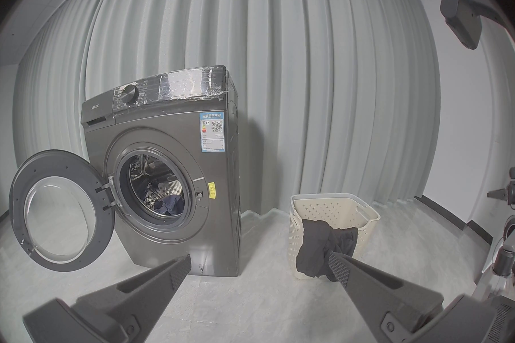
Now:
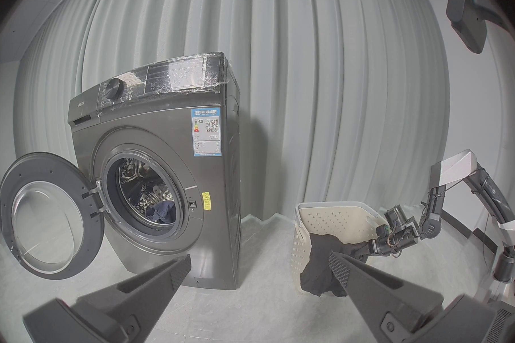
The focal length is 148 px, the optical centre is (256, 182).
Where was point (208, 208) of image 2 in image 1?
[213, 196]
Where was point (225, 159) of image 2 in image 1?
[228, 155]
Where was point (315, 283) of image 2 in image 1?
[309, 263]
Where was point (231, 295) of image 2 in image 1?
[233, 282]
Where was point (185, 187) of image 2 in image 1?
[194, 178]
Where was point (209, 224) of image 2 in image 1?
[214, 211]
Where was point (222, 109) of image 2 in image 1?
[225, 113]
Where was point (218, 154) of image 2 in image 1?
[223, 150]
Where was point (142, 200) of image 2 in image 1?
[149, 196]
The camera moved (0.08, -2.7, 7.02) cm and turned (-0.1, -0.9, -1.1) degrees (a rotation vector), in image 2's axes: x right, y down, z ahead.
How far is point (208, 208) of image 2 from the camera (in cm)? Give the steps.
In image 1: (213, 196)
Lens distortion: small
Corrected for the turn = (213, 196) rotated by (0.1, 0.9, 1.1) degrees = (215, 195)
Shift in y = 195 − 208 = -13 px
Pixels from centre = 195 − 182 = 13 px
Depth = (focal length × move down − pixels from centre × move ahead) ÷ shift = (148 × (-2.7) − 13 × 7.02) ÷ (-13) = (-399.6 − 91.26) ÷ (-13) = -490.86 ÷ (-13) = 37.8 cm
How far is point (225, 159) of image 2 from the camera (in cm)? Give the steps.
In image 1: (228, 155)
Lens distortion: small
Corrected for the turn = (228, 155) rotated by (0.1, 0.9, 1.1) degrees = (231, 154)
Shift in x = 231 − 225 = 6 px, too small to triangulate
Depth by eye ≈ 34.5 cm
